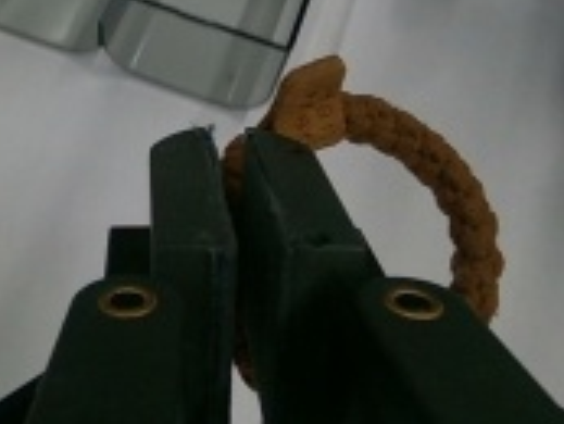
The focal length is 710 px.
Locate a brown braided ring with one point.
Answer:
[431, 181]

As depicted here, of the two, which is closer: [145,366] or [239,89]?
[145,366]

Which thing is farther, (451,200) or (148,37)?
(148,37)

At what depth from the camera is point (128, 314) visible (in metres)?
0.069

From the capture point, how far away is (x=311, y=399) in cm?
8.4

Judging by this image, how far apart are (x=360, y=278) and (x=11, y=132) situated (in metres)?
0.183

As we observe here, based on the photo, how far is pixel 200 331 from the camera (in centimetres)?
8.0

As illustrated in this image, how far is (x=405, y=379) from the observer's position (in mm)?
66

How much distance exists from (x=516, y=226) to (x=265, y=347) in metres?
0.192

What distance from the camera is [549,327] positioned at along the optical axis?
24.9cm

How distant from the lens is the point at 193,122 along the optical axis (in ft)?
0.809

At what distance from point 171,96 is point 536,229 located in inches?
5.27

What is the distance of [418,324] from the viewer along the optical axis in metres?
0.074

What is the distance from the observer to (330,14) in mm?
276

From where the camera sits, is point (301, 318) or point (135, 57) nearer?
point (301, 318)

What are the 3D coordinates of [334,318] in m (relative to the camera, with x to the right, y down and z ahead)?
(0.005, 0.012, 0.082)

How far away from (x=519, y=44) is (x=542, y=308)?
10.4 centimetres

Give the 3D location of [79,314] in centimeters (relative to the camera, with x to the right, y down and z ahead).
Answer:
(-2.0, 1.0, 6.8)
